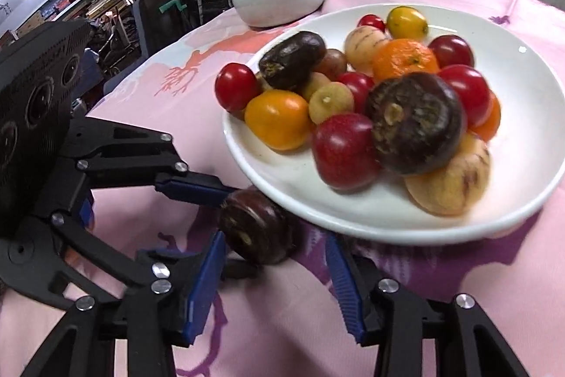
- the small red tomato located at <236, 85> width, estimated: 30mm.
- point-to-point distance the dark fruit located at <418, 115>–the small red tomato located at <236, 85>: 113mm.
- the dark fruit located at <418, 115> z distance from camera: 86mm.
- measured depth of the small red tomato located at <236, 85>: 163mm.
